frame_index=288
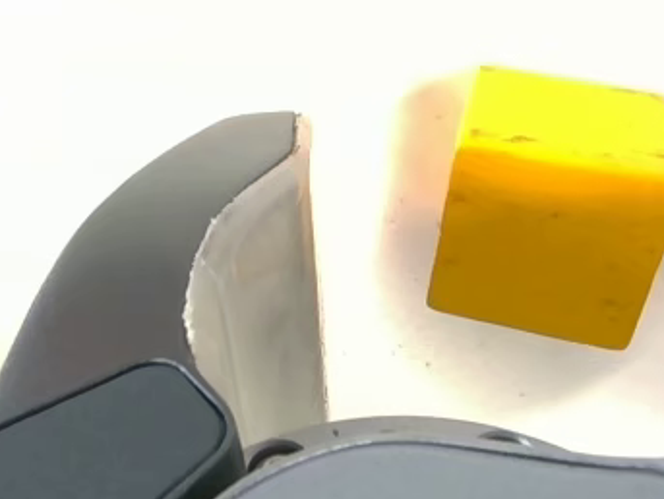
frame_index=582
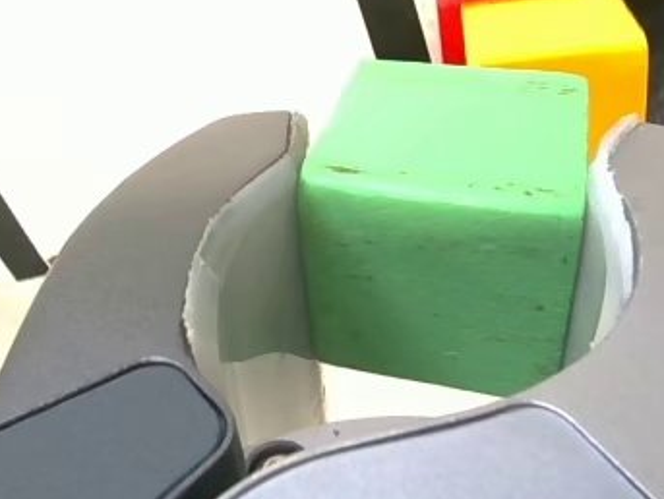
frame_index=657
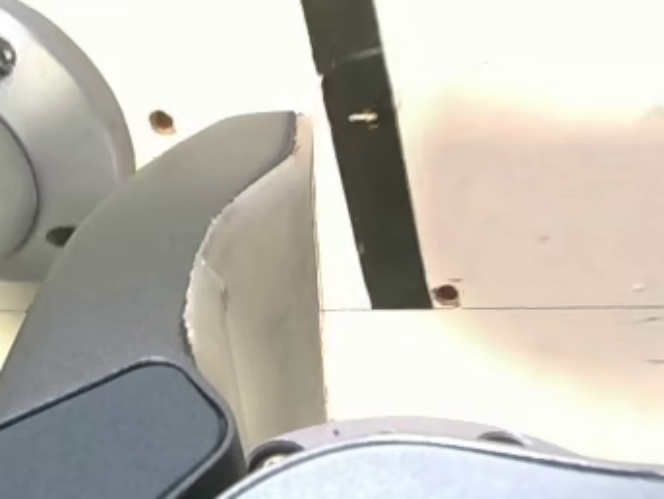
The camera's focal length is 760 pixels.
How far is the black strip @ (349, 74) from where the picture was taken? 20.6 cm
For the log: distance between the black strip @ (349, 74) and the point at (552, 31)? 5.4 cm
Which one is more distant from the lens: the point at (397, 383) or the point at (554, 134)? The point at (397, 383)
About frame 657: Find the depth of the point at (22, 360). 7.6 cm
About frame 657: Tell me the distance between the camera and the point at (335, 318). 25.8 cm
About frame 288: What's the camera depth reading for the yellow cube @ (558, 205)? 14.3 cm
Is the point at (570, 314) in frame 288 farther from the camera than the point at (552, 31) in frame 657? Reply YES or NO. NO
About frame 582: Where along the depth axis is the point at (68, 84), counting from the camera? 28.0 cm
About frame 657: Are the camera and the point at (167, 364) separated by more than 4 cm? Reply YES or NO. YES
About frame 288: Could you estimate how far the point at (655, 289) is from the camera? 19.0 cm
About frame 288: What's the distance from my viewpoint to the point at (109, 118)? 20.4 cm
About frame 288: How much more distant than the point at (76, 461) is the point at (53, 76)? 13.5 cm
